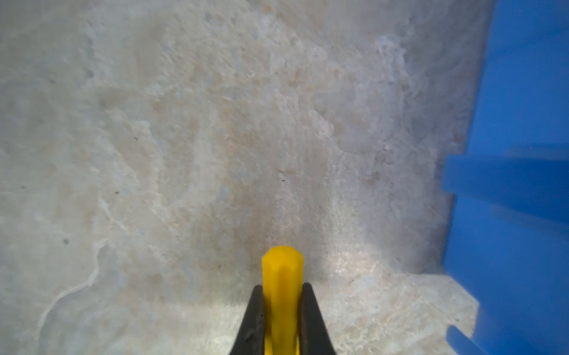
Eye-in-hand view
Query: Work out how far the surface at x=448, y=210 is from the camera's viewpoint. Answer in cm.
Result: Roughly 9.8 centimetres.
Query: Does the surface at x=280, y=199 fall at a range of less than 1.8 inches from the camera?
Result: no
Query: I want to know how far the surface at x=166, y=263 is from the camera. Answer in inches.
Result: The surface at x=166, y=263 sits about 4.0 inches away.
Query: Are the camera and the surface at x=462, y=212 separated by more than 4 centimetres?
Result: yes
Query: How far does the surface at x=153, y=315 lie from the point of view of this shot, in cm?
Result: About 10.6 centimetres from the camera.
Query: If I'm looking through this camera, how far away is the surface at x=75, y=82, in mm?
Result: It's 86 millimetres away.
